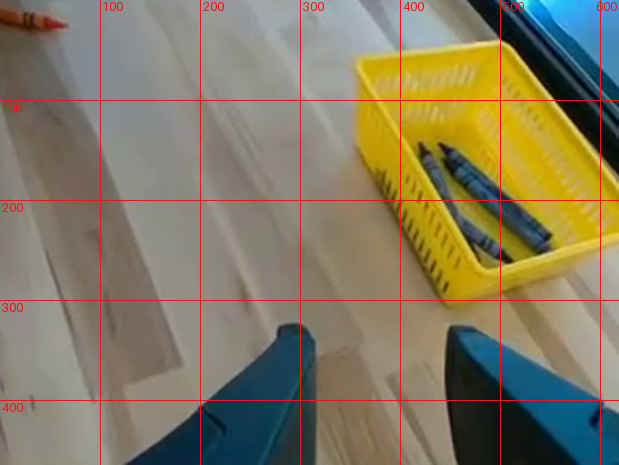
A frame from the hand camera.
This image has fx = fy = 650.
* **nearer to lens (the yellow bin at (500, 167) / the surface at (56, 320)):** the surface at (56, 320)
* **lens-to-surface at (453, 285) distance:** 33 centimetres
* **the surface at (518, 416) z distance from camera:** 7 centimetres
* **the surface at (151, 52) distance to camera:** 42 centimetres
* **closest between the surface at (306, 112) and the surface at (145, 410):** the surface at (145, 410)
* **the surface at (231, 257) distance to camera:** 34 centimetres
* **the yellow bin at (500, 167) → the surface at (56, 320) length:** 28 centimetres
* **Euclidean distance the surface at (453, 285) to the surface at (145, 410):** 16 centimetres
